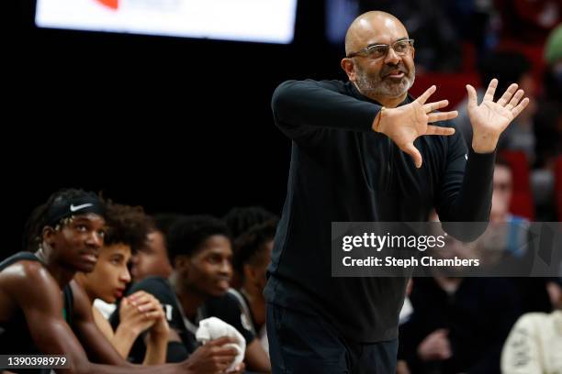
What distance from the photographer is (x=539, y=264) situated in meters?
11.7

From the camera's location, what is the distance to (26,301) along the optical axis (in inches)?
322

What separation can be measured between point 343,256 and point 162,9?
5902 mm

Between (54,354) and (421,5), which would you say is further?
(421,5)

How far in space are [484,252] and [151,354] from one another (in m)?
2.94

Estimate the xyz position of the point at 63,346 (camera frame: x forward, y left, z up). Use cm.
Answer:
(811, 83, -61)

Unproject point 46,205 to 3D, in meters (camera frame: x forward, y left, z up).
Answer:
(9.00, 0.99, -0.08)

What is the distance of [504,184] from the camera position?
13508 millimetres

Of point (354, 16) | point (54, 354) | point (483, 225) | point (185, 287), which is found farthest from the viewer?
point (354, 16)

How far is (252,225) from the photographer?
11.6m

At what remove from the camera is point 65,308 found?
8.84 meters

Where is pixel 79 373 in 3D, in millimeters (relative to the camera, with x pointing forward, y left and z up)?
(8125, 770, -714)

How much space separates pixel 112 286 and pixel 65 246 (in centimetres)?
82

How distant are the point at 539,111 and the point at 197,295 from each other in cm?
686

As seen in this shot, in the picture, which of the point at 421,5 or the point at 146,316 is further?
the point at 421,5

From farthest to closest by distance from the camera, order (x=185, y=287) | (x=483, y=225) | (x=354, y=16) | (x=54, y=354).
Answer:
(x=354, y=16), (x=185, y=287), (x=54, y=354), (x=483, y=225)

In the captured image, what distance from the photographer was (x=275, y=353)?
661cm

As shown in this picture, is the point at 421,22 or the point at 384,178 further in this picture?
the point at 421,22

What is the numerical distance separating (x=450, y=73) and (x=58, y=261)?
8.53 m

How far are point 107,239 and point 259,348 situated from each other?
119 centimetres

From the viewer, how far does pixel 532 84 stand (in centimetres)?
1694

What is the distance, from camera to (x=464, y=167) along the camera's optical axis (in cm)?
678

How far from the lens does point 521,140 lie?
16.3 metres
